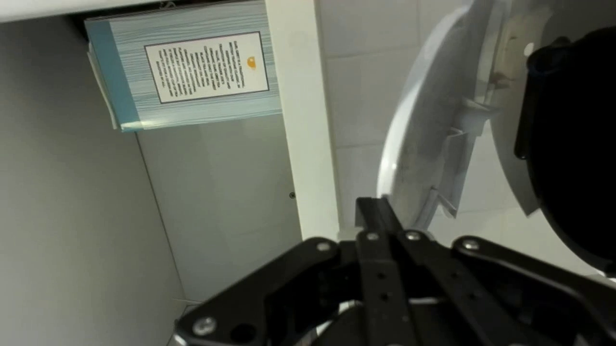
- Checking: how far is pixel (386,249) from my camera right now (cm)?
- Looks like 11.8 centimeters.
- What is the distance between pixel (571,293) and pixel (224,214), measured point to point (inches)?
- The distance is about 16.7 inches.
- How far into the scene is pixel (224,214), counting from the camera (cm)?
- I'd say 47.7 centimeters.
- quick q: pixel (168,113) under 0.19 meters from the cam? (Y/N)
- N
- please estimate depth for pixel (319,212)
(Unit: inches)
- Looks like 6.7 inches.
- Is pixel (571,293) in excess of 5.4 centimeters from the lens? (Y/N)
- Y
